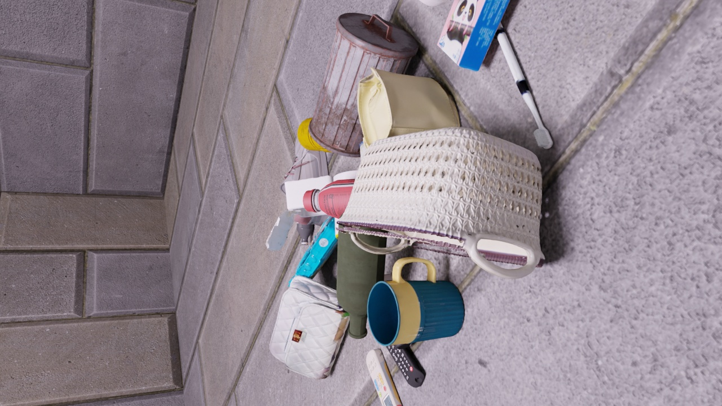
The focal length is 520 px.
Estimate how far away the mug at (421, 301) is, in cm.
69.7
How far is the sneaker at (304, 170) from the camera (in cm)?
110.7
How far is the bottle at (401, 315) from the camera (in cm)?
81.0
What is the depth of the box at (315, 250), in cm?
100.5
